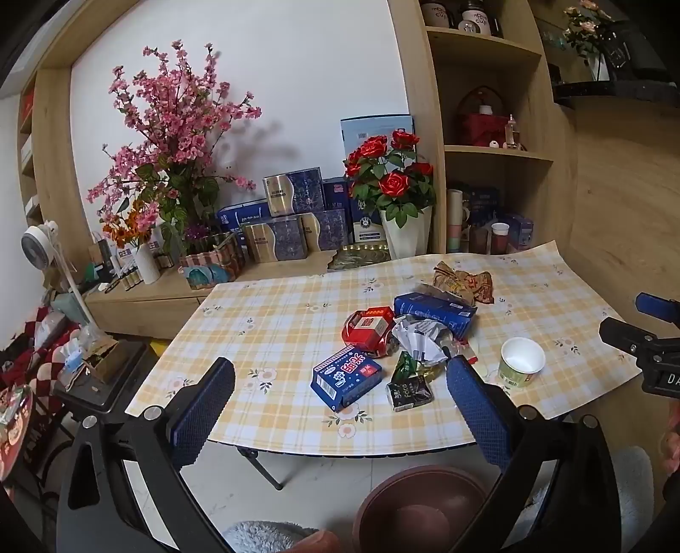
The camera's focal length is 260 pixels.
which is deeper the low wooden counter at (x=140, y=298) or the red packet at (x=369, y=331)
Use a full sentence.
Given the low wooden counter at (x=140, y=298) and the red packet at (x=369, y=331), the farther one from the lens is the low wooden counter.
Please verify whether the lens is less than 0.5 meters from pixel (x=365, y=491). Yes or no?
no
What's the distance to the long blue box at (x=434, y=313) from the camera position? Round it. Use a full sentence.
From the lens, the long blue box at (x=434, y=313) is about 0.44 meters away.
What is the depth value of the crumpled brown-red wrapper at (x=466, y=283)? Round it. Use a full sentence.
Relative to the camera, the crumpled brown-red wrapper at (x=466, y=283) sits at a depth of 0.55 meters.
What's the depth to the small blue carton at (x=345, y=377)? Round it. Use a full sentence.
The distance between the lens and the small blue carton at (x=345, y=377) is 0.39 meters.
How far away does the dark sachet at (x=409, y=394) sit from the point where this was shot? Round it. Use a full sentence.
The dark sachet at (x=409, y=394) sits 0.37 meters from the camera.
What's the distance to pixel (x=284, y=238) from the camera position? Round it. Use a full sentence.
Pixel (x=284, y=238) sits 0.97 meters from the camera.
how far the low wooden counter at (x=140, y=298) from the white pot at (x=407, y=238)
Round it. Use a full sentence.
From the low wooden counter at (x=140, y=298) to the white pot at (x=407, y=238) it is 1.17 meters.
